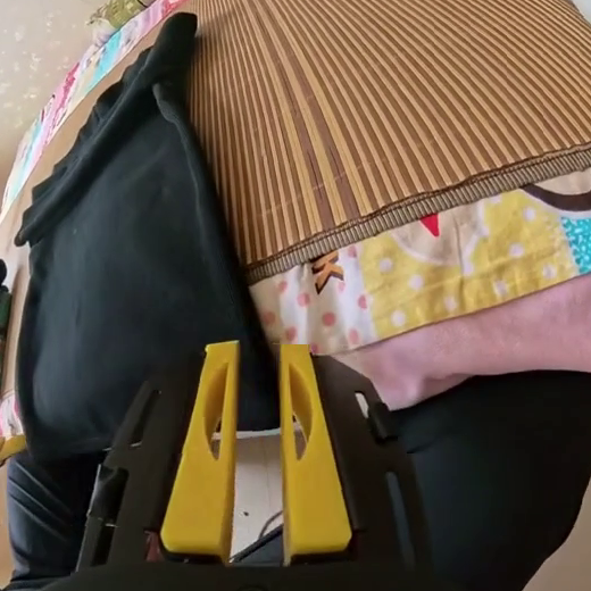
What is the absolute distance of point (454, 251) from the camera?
18.5 cm

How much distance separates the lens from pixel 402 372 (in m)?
0.20

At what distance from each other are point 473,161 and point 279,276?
15.8 cm

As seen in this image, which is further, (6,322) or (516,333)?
(6,322)

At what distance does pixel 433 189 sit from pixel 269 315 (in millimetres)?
143

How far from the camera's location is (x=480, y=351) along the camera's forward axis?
0.565ft

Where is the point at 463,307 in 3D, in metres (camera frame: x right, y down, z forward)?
(0.099, 0.004, 0.176)

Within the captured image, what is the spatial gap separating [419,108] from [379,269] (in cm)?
13.3

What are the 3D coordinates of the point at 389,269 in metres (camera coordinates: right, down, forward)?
(0.060, -0.017, 0.202)

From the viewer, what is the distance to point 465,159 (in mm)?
190

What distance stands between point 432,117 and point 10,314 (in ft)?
3.20

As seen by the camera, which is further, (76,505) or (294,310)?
(76,505)

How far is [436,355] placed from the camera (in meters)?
0.18

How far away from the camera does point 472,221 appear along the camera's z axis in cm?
18.2

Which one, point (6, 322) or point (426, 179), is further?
point (6, 322)

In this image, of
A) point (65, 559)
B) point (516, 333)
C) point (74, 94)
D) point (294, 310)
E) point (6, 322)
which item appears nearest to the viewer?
point (516, 333)

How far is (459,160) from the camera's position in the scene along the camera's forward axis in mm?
192

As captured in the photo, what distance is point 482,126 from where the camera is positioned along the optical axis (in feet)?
0.62

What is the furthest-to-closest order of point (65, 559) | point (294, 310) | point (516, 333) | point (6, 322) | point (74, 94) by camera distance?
point (74, 94) → point (6, 322) → point (65, 559) → point (294, 310) → point (516, 333)

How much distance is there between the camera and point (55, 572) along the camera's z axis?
0.31 meters

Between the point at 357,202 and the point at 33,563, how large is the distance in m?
0.75

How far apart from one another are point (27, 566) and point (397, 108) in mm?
850

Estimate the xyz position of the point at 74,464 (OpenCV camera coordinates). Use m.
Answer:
(-0.450, 0.331, 0.484)
